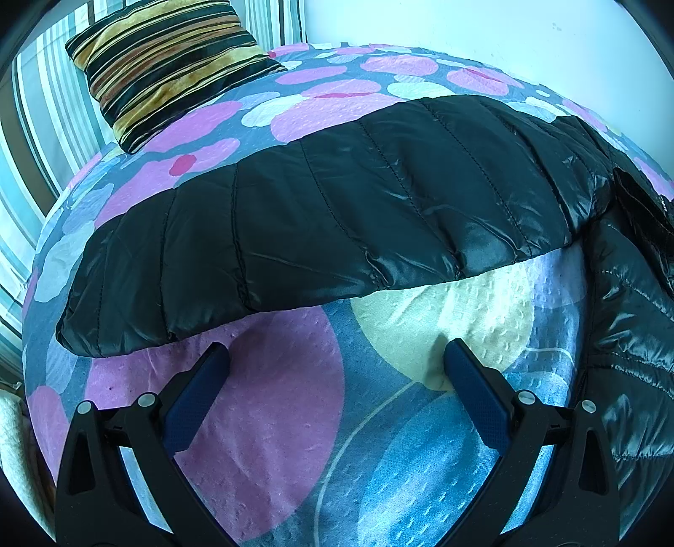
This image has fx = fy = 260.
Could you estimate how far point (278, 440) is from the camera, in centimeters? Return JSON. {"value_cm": 8.0}
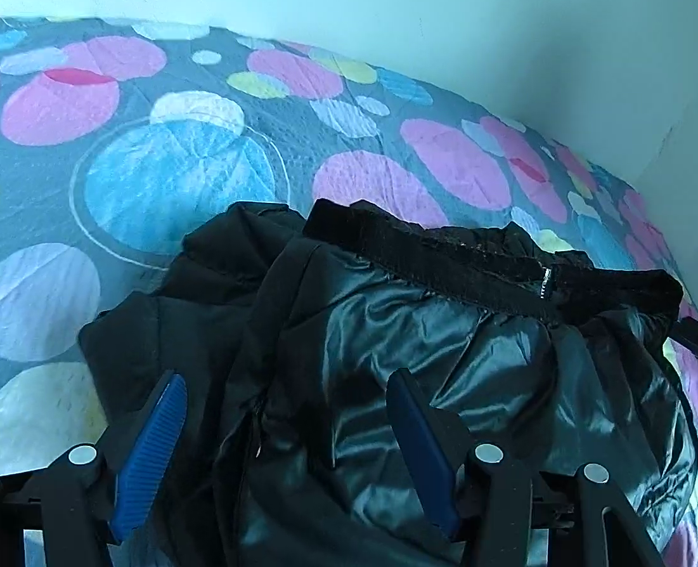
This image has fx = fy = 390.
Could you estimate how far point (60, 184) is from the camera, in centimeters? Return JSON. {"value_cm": 21.1}
